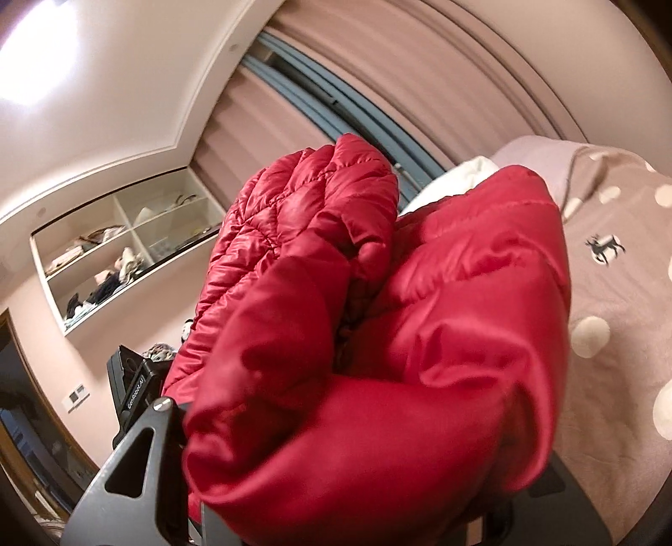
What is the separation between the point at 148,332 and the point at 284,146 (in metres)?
1.619

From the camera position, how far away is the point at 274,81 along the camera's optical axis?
139.5cm

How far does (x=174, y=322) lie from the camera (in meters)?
1.570

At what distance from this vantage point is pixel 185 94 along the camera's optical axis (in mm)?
1291

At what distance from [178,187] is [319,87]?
1.518 meters

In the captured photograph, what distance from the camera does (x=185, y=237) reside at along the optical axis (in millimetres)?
1813

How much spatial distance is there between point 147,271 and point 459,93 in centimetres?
218.0

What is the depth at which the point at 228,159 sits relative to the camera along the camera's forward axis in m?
1.895

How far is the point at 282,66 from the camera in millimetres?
1391

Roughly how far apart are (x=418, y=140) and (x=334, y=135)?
0.528m

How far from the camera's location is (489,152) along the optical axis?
1126 mm

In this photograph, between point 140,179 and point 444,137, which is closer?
point 444,137

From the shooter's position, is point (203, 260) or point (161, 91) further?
point (203, 260)

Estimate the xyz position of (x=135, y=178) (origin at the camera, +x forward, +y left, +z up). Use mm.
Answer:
(1536, 1667, 801)

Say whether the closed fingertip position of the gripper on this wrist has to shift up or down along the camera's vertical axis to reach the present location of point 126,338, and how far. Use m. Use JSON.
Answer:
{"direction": "down", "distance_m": 0.383}

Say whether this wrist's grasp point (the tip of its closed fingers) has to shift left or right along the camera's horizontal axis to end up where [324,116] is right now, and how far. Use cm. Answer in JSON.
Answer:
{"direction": "left", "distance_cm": 8.2}

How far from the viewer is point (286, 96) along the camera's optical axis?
4.708ft

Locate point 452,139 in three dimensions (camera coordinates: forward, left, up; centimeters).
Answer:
(118.6, -63.9, 75.4)

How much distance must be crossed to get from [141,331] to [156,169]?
1363 millimetres

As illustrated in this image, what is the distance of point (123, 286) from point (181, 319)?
1.694ft

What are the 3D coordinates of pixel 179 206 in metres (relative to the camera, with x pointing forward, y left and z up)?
(1.821, 1.325, 0.573)

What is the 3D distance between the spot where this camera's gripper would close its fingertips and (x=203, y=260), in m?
2.174

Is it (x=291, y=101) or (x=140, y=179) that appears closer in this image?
(x=291, y=101)

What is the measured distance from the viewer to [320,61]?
121.7 cm

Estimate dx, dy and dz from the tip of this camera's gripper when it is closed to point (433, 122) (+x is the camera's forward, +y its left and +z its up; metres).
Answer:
(1.055, -0.536, 0.887)
